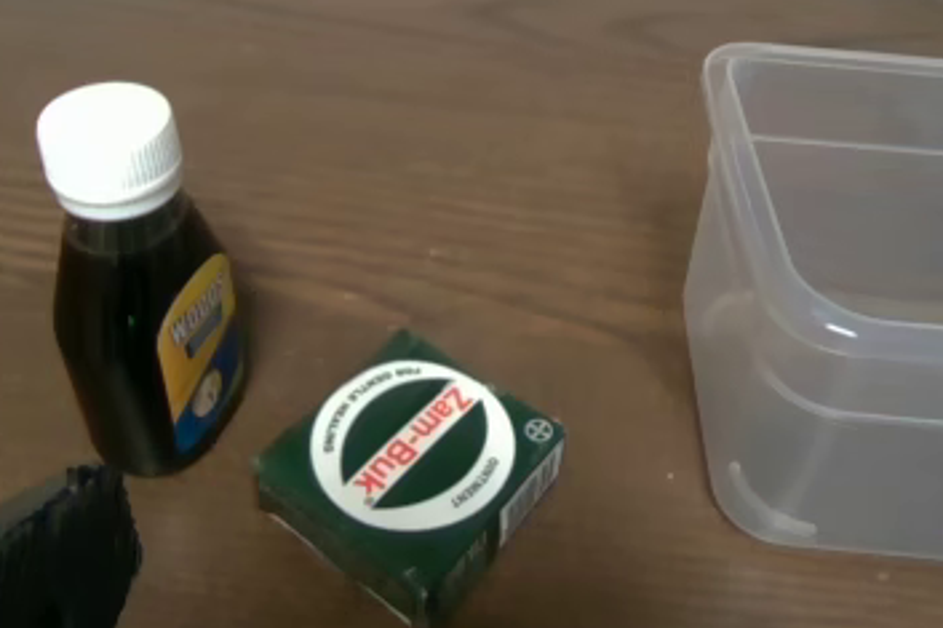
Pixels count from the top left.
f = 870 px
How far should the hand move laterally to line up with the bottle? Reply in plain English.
The lateral shift required before the jaws line up with the bottle is 9.4 cm to the left.

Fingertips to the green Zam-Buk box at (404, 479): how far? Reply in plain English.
The straight-line distance between the gripper tips and the green Zam-Buk box is 14.4 cm.

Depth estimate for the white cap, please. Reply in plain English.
The picture puts the white cap at a depth of 20.1 cm.

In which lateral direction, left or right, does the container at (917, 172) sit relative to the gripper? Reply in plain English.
Relative to my fingers, the container at (917, 172) is on my right.

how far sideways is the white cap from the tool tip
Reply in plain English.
With respect to the gripper tips, the lateral displacement of the white cap is 9.7 cm to the left.

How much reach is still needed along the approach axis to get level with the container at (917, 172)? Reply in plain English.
Moving straight along its axis, the tool tip reaches the level of the container at (917, 172) after 21.2 cm.

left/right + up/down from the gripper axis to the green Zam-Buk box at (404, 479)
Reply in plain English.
To line the gripper up with the green Zam-Buk box at (404, 479) in its own frame, it should move 3.1 cm to the left and 9.6 cm down.

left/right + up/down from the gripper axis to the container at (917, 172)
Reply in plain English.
Aligning the claw with the container at (917, 172) in the tool frame takes 14.2 cm to the right and 5.5 cm down.

